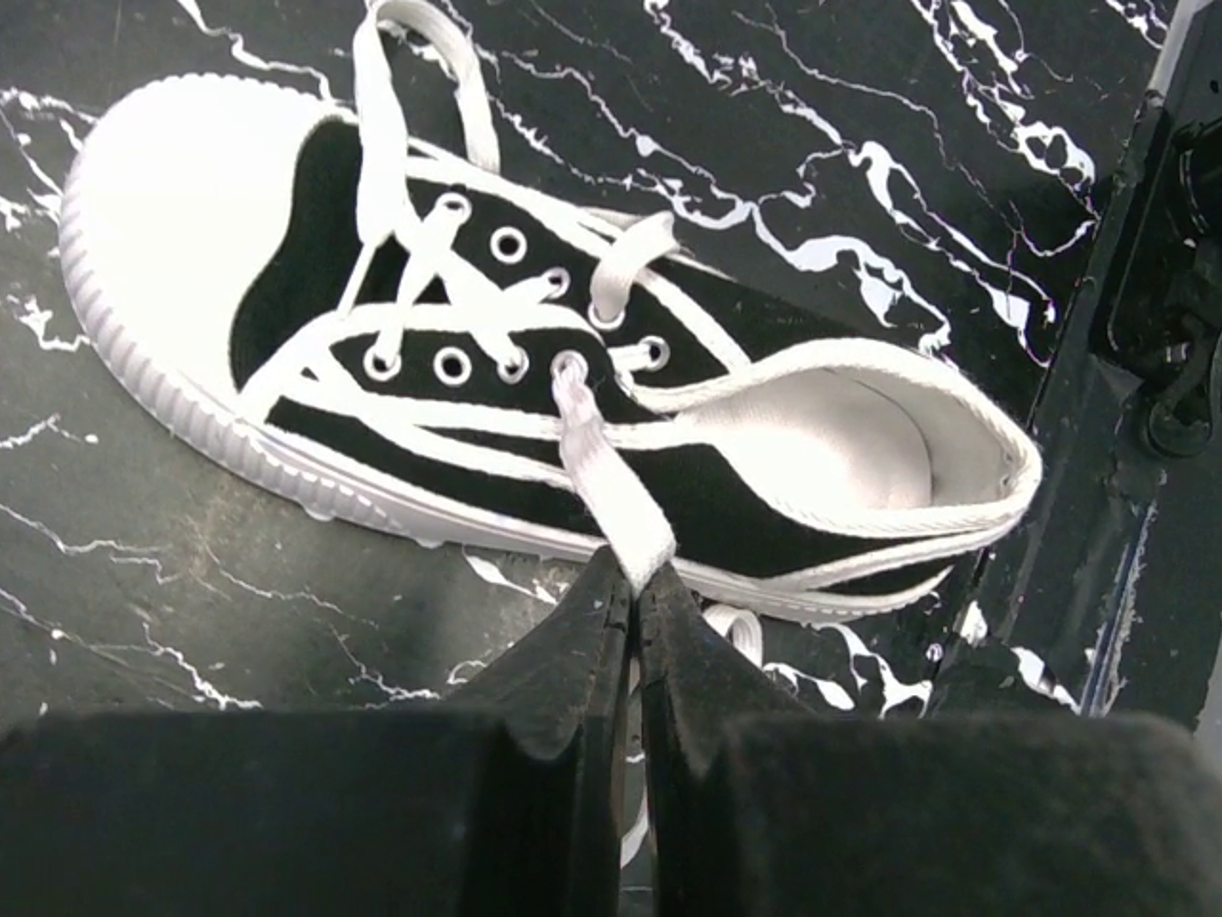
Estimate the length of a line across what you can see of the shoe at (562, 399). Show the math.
Physical size: about 21.6 cm
Edges: (127, 98), (869, 612)
Size in pixels = sqrt((869 - 127)^2 + (612 - 98)^2) = 903 px
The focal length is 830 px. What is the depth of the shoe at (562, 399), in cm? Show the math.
Distance = focal length * physical size / size in pixels = 830 * 21.6 / 903 = 19.9 cm
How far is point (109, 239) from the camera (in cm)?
17.7
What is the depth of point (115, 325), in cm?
17.8
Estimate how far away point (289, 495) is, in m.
0.203
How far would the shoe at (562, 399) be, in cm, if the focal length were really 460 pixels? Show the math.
Distance = focal length * physical size / size in pixels = 460 * 21.6 / 903 = 11.0 cm
